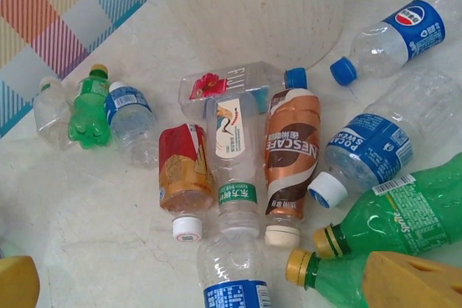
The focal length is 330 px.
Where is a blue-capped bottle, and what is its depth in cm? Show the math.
Position in the image: (433, 17)
Edge pixels: (392, 14), (415, 55)
Span in pixels = √((415 − 392)² + (55 − 14)²) = 47 px
Actual span ≈ 5.2 cm
Depth = focal length × actual span ÷ span in pixels = 330 × 5.2 ÷ 47 = 36.5 cm
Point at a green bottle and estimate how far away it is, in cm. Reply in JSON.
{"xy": [411, 214], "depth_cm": 24.7}
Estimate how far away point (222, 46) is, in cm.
41.2
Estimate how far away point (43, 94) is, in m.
0.556
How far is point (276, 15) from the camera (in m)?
0.362
